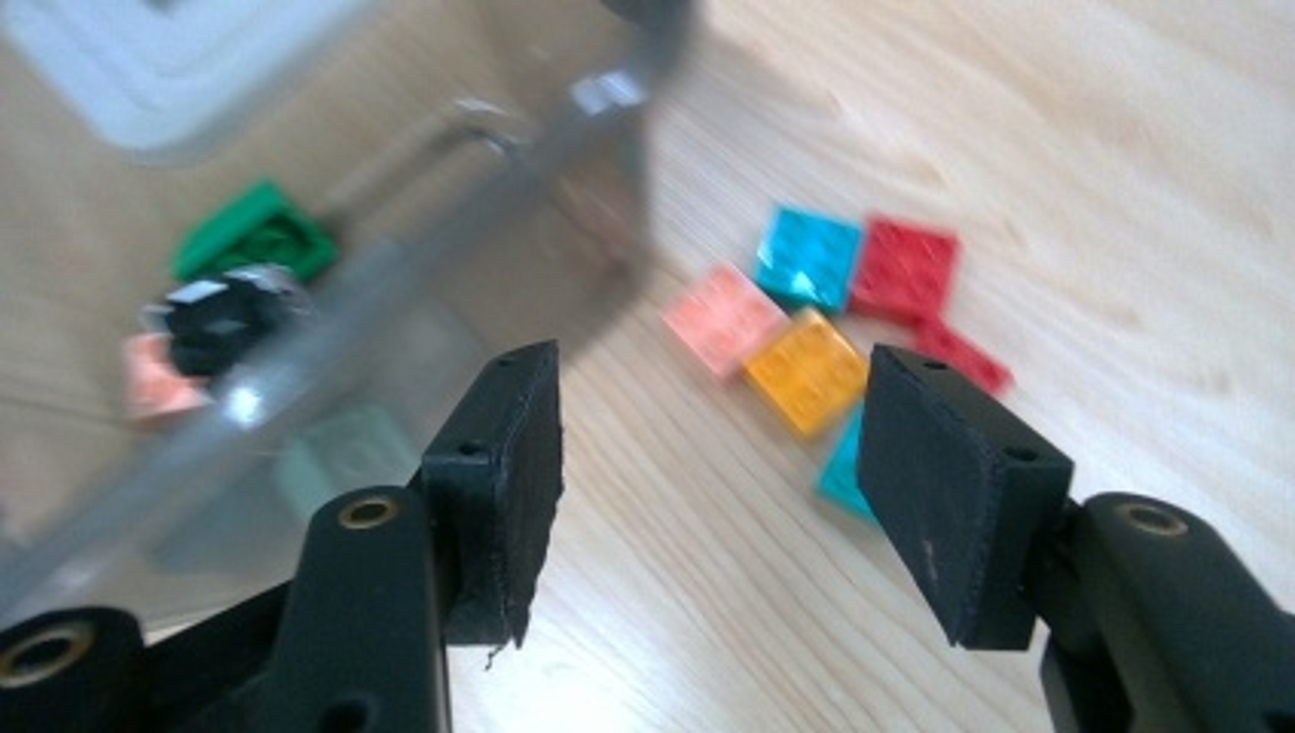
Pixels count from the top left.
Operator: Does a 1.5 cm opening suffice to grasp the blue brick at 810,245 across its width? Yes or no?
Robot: no
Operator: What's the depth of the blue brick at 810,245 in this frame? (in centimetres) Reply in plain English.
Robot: Maybe 23.1 cm.
